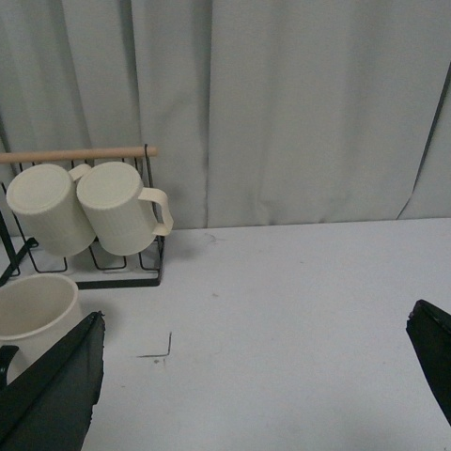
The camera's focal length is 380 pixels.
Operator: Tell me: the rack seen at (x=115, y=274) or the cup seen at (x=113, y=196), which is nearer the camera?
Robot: The cup
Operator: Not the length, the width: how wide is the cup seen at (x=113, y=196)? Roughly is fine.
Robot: About 3 inches
